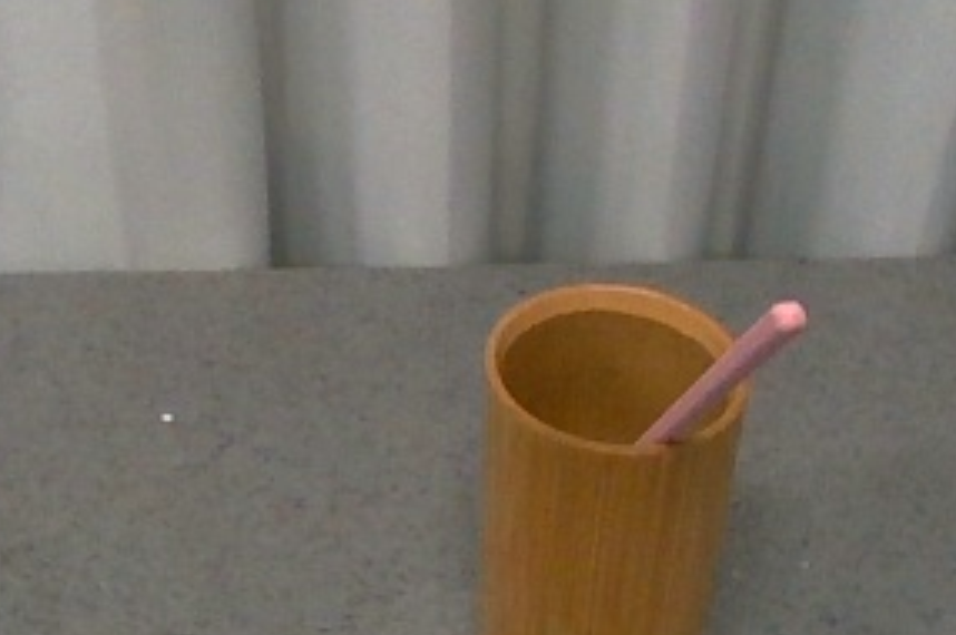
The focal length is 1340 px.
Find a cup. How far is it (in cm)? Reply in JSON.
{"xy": [600, 519], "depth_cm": 39.6}
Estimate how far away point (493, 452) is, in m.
0.422
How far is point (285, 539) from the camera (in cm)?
52.1
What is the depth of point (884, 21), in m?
0.639
